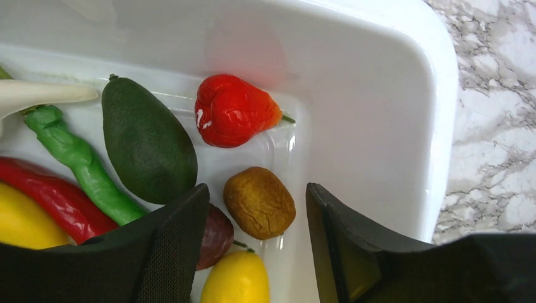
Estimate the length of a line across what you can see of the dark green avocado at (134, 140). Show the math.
True span ≈ 5.3 cm
Edge pixels: (108, 154), (177, 120)
Span in pixels = √((177 - 108)² + (154 - 120)²) = 77 px
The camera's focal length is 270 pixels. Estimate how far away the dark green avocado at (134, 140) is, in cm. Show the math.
Depth = focal length × true span / span in pixels = 270 × 5.3 / 77 = 18.6 cm
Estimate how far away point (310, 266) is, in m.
0.248
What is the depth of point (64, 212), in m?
0.198
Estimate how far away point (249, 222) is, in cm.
22.4
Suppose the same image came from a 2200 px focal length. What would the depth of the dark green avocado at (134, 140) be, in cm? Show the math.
Depth = focal length × true span / span in pixels = 2200 × 5.3 / 77 = 151.4 cm
